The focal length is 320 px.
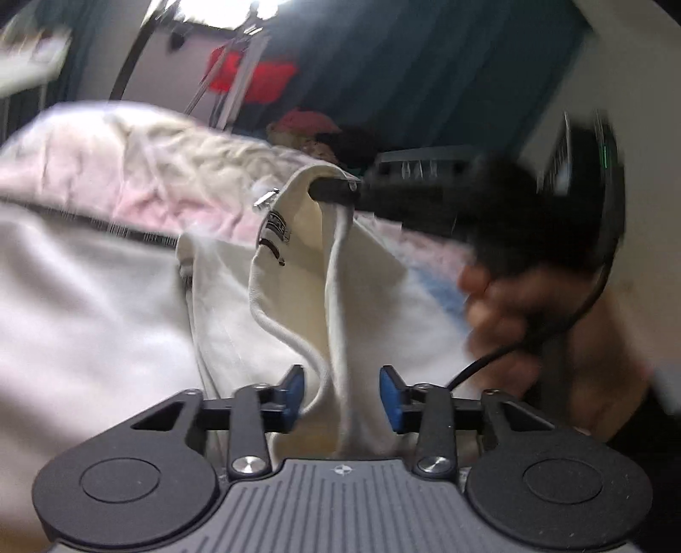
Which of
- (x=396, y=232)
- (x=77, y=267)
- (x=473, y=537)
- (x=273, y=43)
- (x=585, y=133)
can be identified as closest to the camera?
(x=473, y=537)

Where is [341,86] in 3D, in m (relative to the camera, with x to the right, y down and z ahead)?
(-0.010, -1.082, 1.374)

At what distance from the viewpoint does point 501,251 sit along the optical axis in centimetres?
14.7

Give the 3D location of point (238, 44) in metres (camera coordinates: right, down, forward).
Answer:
(-0.378, -0.913, 0.831)

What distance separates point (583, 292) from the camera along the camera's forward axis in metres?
0.128

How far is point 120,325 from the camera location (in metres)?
0.183

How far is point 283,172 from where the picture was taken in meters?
0.532

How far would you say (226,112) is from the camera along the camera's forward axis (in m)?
0.946

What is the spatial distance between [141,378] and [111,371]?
22 millimetres

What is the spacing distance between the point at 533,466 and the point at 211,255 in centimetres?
24.7

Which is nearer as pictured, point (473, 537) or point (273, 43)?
point (473, 537)

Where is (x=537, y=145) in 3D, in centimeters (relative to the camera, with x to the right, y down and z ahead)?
(131.9, -104.1, 169.4)

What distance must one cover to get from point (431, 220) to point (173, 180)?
370 mm

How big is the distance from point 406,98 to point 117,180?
162.9 centimetres

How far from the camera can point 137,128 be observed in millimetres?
385

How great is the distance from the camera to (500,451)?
0.203ft

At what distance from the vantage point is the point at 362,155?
4.199ft

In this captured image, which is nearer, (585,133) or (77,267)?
(585,133)

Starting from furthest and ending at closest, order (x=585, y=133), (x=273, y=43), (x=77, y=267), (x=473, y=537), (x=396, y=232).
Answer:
(x=273, y=43) → (x=396, y=232) → (x=77, y=267) → (x=585, y=133) → (x=473, y=537)

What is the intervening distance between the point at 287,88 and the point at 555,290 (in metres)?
1.628

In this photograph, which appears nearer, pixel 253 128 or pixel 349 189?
pixel 349 189

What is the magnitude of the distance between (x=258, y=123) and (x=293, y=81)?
0.982 feet

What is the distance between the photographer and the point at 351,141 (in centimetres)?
130.1
